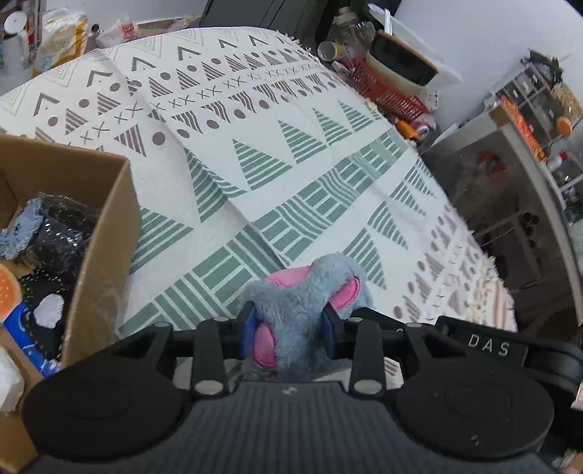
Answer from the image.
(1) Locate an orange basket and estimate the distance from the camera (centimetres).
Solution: [390, 91], 47.0 cm
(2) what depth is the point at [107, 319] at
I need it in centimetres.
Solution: About 14.0 cm
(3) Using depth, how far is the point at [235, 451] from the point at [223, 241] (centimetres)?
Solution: About 21.2 cm
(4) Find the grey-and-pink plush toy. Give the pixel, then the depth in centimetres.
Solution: [302, 292], 13.4 cm
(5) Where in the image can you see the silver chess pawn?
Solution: No silver chess pawn visible
